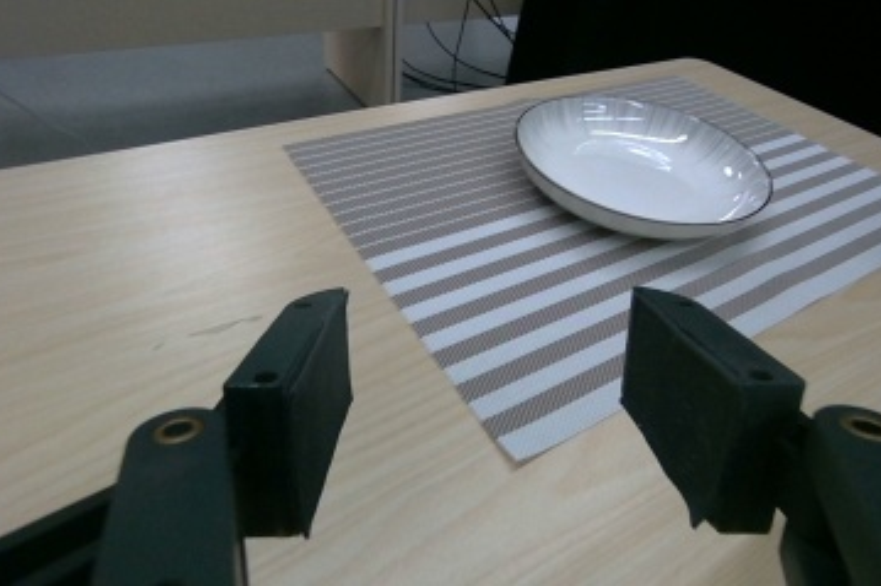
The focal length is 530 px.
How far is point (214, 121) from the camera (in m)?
1.761
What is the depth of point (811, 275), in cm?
34.4
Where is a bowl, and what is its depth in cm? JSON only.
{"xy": [641, 165], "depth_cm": 42.7}
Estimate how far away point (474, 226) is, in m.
0.352
